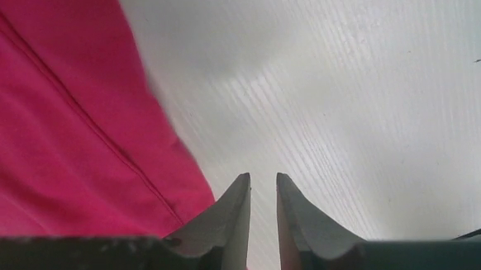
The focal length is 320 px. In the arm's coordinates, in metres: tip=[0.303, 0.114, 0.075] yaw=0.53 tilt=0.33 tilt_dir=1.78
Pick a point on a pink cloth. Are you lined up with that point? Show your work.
Pink cloth: pixel (96, 163)
Going straight down, the gripper lands at: (252, 117)
Gap right in the picture ≈ -0.092 m
Gap up in the picture ≈ -0.015 m
Picture right, in the arm's axes = (cos(yaw), sin(yaw)) = (cos(0.53), sin(0.53)) = (0.863, 0.506)
Picture up, in the arm's axes = (-sin(yaw), cos(yaw)) = (-0.506, 0.863)
Move = gap right × picture right + gap up × picture up = -0.092 × (0.863, 0.506) + (-0.015) × (-0.506, 0.863) = (-0.072, -0.059) m
Goal = tip + move = (0.303, 0.114) + (-0.072, -0.059) = (0.231, 0.055) m
Length of the move = √((-0.072)² + (-0.059)²) = 0.093 m
Lined up (within 0.02 m)? 0.093 ≥ 0.02, so no
